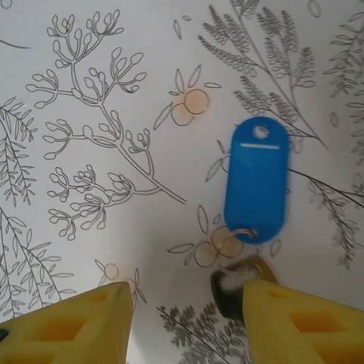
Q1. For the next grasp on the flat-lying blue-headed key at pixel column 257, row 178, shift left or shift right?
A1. right

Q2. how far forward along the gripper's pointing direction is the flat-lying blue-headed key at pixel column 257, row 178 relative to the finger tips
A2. 3.3 centimeters

